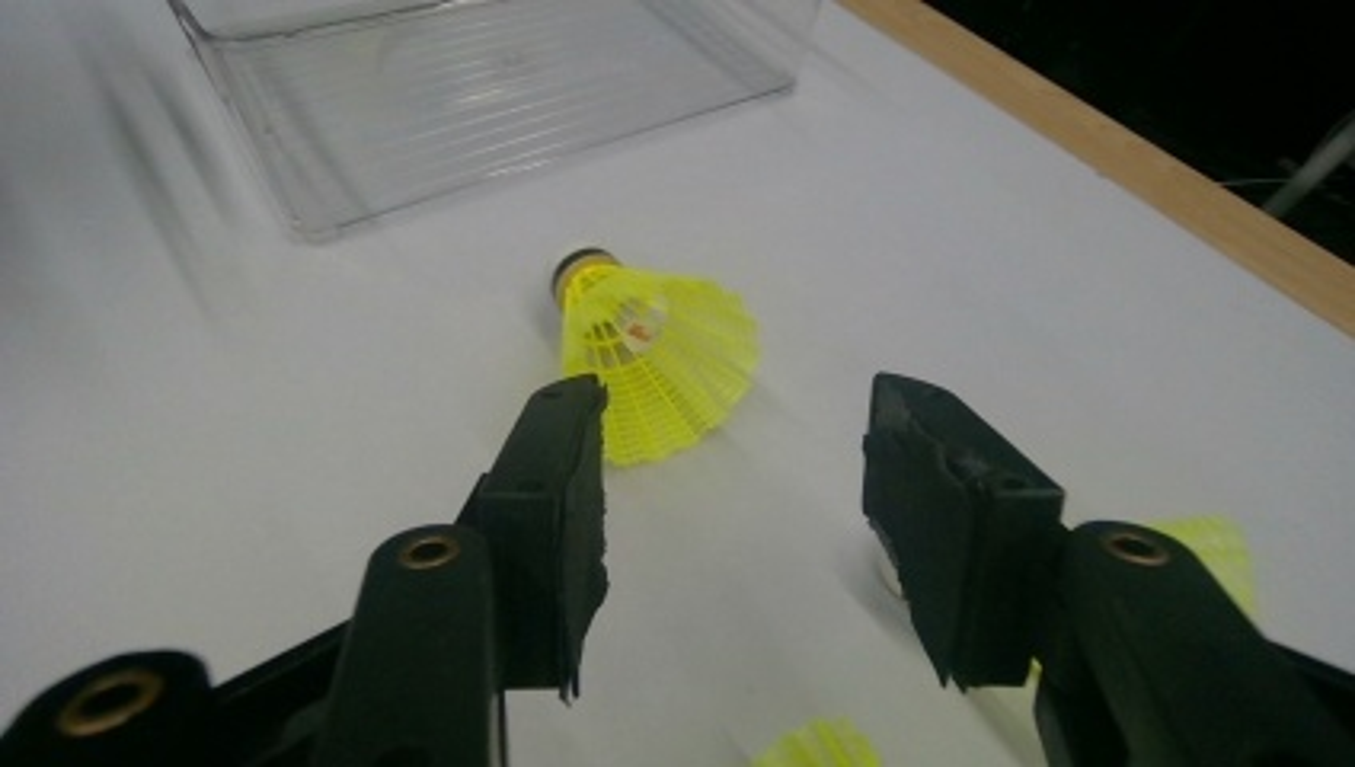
**To blur out the part of the container at pixel (401, 100) for privacy, which half of the image can stay sharp, left or right?**
right

**To set a cup down as far from the container at pixel (401, 100) as possible, which side of the image should it go on, left or right?**
right

